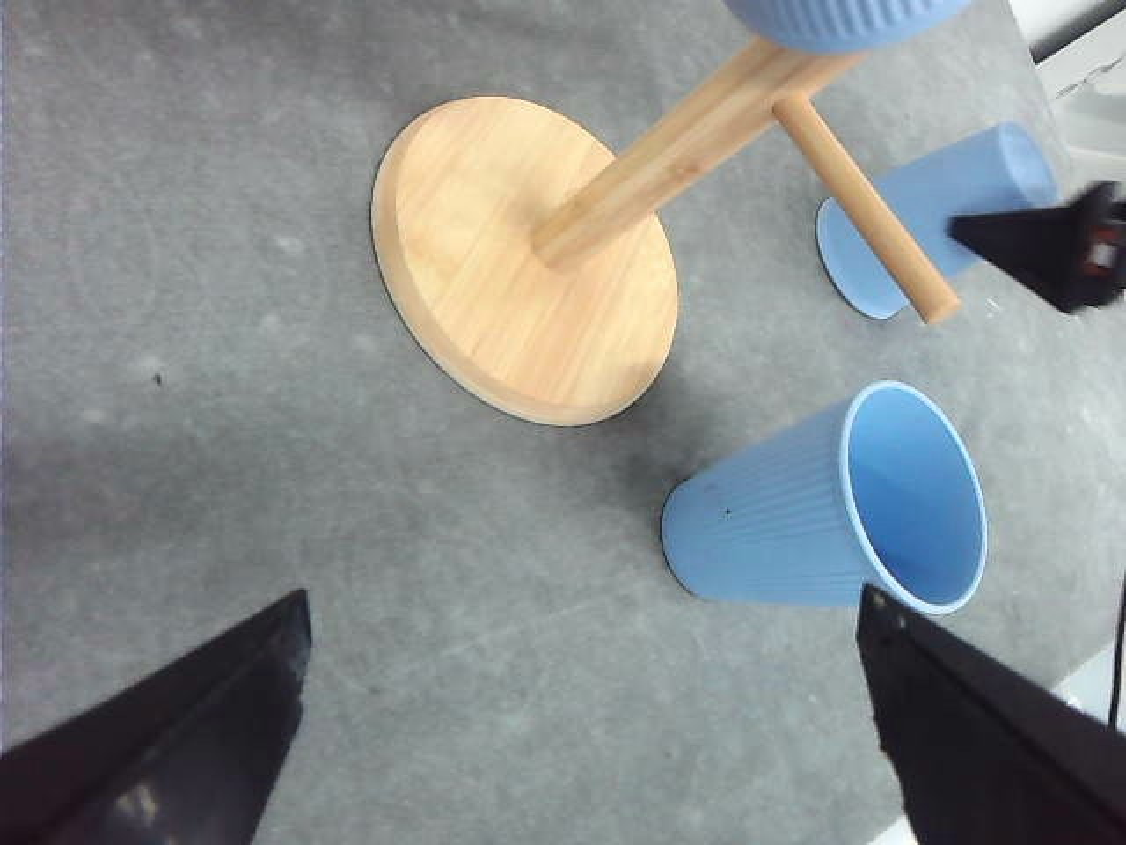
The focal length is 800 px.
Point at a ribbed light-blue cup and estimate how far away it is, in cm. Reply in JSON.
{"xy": [857, 523], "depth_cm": 25.3}
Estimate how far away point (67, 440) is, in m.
0.238
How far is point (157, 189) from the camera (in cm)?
27.4
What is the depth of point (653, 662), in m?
0.335
